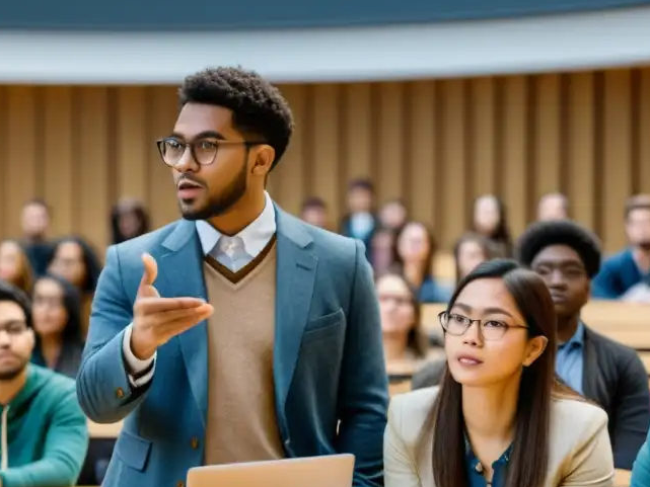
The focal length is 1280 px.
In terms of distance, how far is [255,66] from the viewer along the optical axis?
8.43 metres

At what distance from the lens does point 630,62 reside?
783 centimetres

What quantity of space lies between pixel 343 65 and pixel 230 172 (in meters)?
6.36

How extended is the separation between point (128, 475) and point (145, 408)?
0.12 metres

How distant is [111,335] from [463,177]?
7.94m

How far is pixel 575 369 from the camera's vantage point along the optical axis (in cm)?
347

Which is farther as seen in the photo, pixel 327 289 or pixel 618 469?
pixel 618 469

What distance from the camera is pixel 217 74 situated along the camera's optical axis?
209 centimetres

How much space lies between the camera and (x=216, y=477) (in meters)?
1.93

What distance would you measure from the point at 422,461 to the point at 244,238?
0.53 m

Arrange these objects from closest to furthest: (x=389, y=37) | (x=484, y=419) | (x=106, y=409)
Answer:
(x=106, y=409) < (x=484, y=419) < (x=389, y=37)

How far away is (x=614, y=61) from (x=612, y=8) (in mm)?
354

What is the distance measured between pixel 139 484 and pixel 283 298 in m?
0.39

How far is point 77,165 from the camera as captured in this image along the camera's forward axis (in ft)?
33.4

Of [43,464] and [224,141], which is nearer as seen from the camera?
[224,141]

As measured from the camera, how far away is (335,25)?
819 cm

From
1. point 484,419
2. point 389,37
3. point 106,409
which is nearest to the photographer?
point 106,409

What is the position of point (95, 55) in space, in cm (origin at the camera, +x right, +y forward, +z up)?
(-152, 845, 125)

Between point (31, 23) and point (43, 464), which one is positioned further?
point (31, 23)

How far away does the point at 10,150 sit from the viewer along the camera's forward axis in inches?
397

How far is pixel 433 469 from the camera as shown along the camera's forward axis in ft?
7.51

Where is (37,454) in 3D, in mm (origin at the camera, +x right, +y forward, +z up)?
(-796, 3486, -583)

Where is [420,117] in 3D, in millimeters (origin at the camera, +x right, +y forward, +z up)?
(738, 9967, 974)
